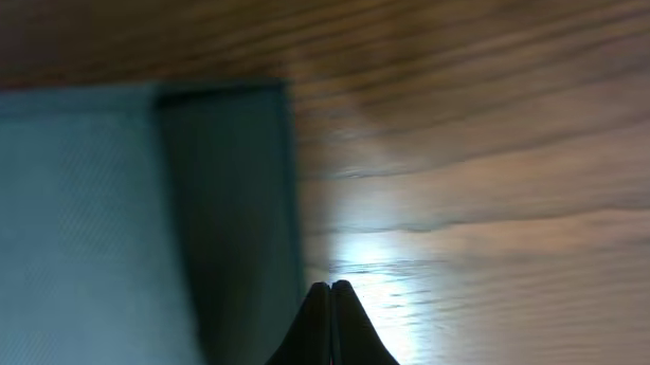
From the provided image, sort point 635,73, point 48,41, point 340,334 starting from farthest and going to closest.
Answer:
point 48,41
point 635,73
point 340,334

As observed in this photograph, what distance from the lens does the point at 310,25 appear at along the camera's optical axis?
0.124 metres

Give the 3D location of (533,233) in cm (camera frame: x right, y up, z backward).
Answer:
(8.3, -2.0, -13.6)

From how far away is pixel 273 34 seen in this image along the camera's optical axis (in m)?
0.127

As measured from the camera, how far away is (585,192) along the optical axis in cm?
12.9

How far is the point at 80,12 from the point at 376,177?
0.440 ft

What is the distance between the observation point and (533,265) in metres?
0.141

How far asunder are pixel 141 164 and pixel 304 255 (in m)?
0.090

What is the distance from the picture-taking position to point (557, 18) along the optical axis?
0.113 metres

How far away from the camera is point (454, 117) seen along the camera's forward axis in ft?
0.418

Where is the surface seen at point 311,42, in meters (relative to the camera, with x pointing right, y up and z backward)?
(-0.005, 0.051, -0.126)

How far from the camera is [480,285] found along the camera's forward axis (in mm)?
147

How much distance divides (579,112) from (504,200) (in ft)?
0.131

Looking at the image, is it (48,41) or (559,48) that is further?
(48,41)

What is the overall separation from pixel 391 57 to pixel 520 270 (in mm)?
102

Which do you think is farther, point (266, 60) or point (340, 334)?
point (266, 60)

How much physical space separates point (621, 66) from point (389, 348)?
0.146 metres

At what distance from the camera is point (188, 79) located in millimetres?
137

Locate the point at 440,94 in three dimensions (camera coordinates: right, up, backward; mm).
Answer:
(43, 32, -125)

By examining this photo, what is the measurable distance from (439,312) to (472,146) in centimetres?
7.6

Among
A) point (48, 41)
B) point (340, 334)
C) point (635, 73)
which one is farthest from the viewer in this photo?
point (48, 41)

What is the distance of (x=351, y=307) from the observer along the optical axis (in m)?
0.078
